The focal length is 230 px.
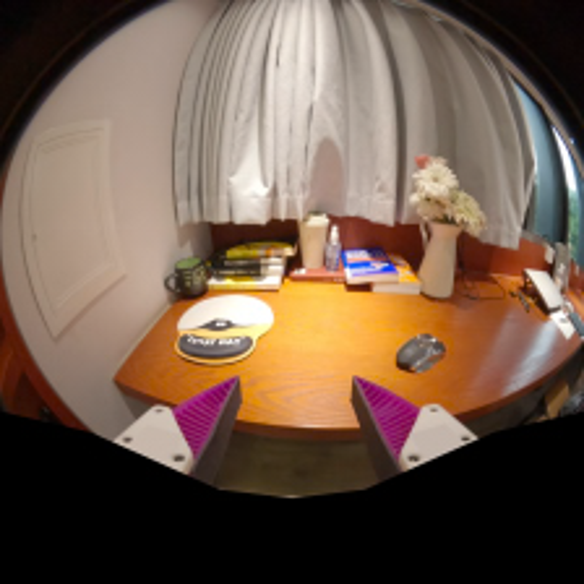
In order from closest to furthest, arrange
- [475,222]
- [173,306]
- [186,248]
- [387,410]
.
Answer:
1. [387,410]
2. [475,222]
3. [173,306]
4. [186,248]

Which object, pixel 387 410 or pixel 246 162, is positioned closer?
pixel 387 410

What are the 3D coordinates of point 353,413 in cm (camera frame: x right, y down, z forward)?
(9.1, 18.2, 29.8)

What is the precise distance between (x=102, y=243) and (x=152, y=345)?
0.820ft

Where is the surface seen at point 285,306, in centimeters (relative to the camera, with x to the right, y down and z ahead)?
(-1.8, 3.7, 56.7)

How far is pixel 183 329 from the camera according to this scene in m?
0.48

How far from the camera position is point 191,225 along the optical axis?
667mm

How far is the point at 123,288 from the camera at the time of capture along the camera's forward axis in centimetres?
40.0

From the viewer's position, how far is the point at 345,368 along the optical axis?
0.38m

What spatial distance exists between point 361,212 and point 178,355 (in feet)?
2.13

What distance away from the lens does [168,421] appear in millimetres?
85

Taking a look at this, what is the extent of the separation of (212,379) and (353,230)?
0.63 metres

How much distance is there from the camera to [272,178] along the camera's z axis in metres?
0.51

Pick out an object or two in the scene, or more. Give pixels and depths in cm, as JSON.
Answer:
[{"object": "grey mouse", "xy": [421, 350], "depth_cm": 35.4}, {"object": "dark pot", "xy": [189, 275], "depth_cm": 56.8}, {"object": "wooden desk", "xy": [327, 361], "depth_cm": 40.0}, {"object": "small box", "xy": [316, 243], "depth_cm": 65.7}]

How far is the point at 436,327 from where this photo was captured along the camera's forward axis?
0.46 metres

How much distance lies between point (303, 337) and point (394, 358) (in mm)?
189

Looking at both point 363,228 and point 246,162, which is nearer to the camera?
point 246,162

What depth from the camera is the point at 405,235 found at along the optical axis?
2.392 ft
